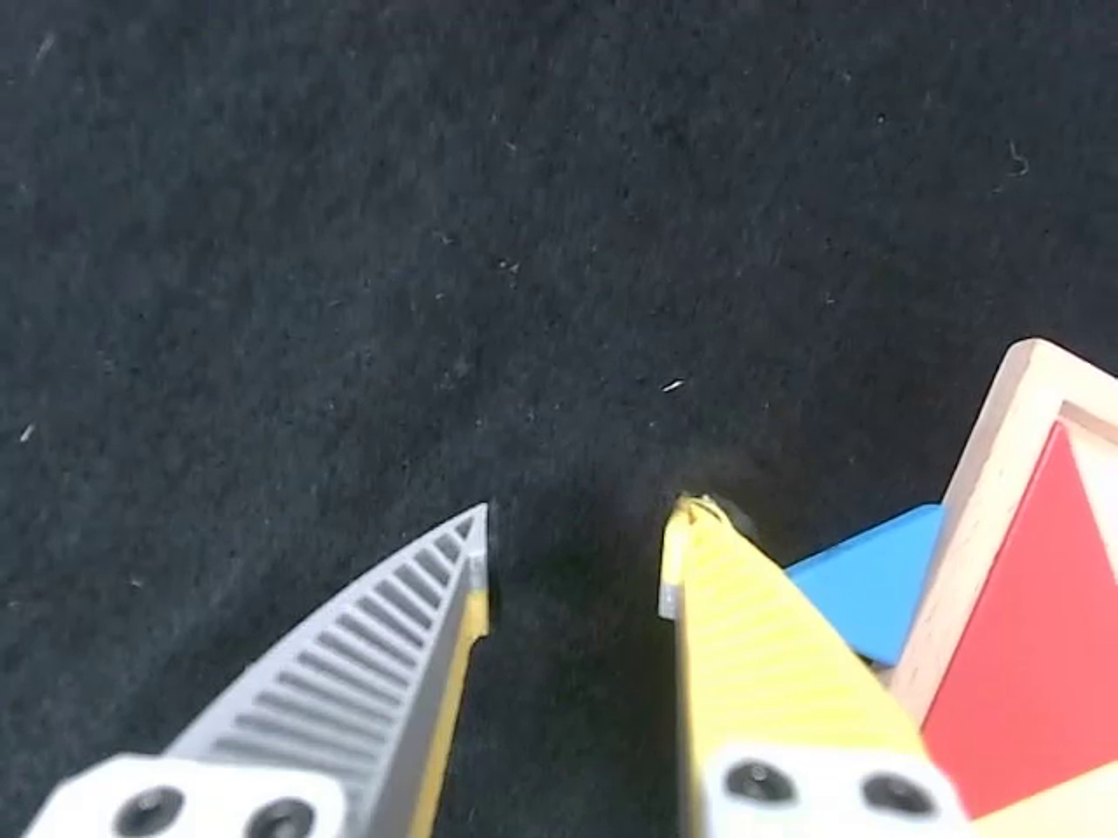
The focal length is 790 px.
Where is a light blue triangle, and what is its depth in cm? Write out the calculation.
Location: (865, 573)
Edges: (861, 534), (907, 632)
Span in pixels = √((907 - 861)² + (632 - 534)²) = 108 px
True span ≈ 2.1 cm
Depth = focal length · true span / span in pixels = 790 · 2.1 / 108 = 15.4 cm
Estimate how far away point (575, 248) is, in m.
0.160
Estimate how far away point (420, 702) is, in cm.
9.6
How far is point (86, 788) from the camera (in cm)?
7.4
